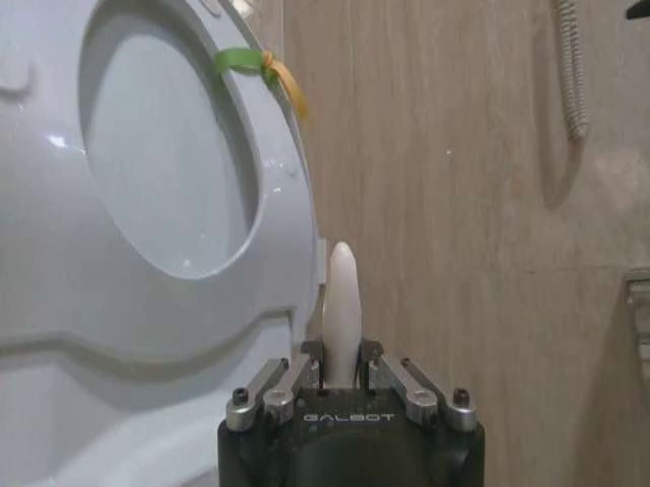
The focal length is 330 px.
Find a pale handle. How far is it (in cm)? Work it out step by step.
Position in the image: (341, 314)
Endpoints: (322, 315), (362, 315)
Apparent span = 362 − 322 = 40 px
True span ≈ 2.4 cm
Distance from the camera = focal length × true span ÷ apparent span = 330 × 2.4 ÷ 40 = 19.8 cm
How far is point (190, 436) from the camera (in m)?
0.340
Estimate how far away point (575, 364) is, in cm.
52.0
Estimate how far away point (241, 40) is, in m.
0.505
